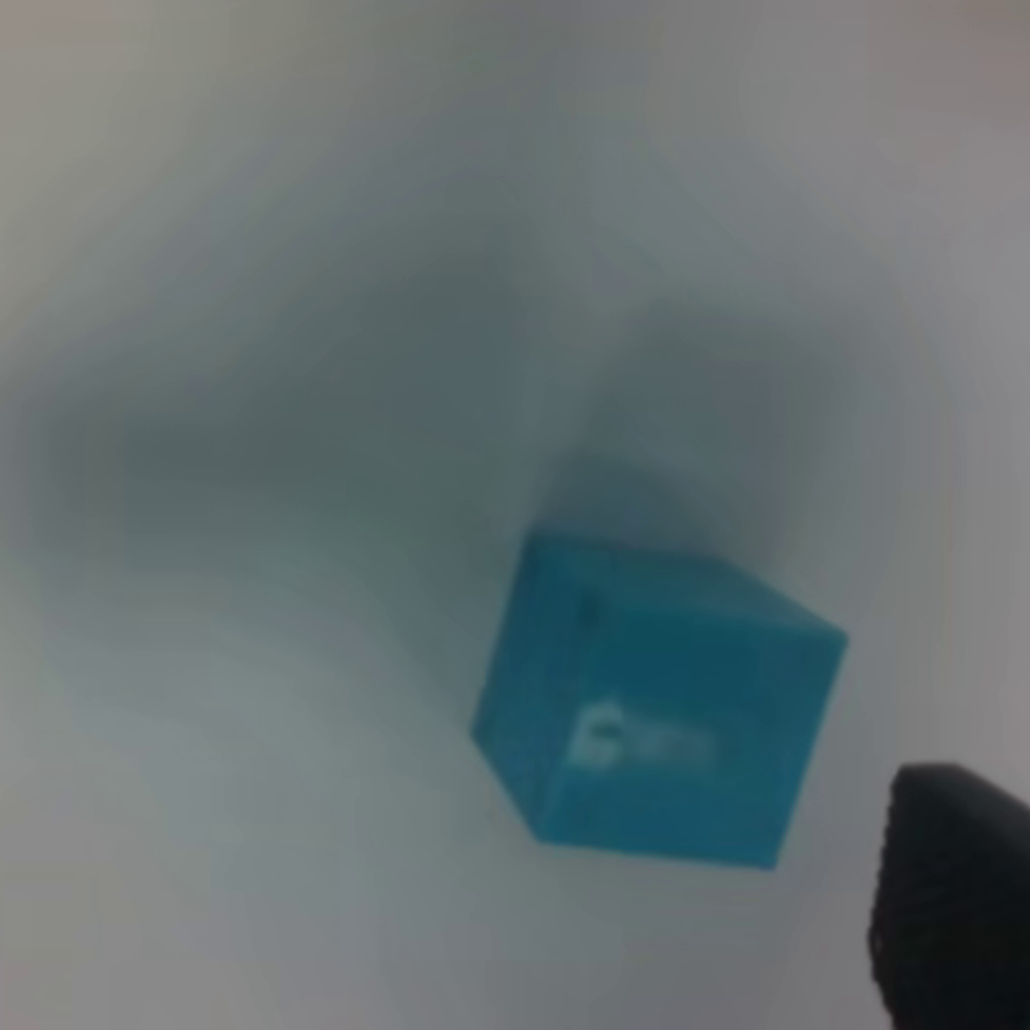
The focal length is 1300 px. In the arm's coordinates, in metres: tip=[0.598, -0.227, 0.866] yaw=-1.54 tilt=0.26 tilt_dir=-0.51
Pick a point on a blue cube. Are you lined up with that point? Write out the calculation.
Blue cube: at (659, 719)
Where the gripper would land: (265, 594)
Error right in the picture ≈ 0.056 m
Error up in the picture ≈ -0.013 m
Picture right, in the arm's axes = (cos(yaw), sin(yaw)) = (cos(-1.54), sin(-1.54)) = (0.031, -1.000)
Picture up, in the arm's axes = (-sin(yaw), cos(yaw)) = (1.000, 0.031)
Move = error right × picture right + error up × picture up = 0.056 × (0.031, -1.000) + (-0.013) × (1.000, 0.031) = (-0.011, -0.056) m
New position = tip + move = (0.598, -0.227) + (-0.011, -0.056) = (0.587, -0.283) m
Length of the move = √((-0.011)² + (-0.056)²) = 0.057 m
Lined up (within 0.02 m)? 0.057 ≥ 0.02, so no
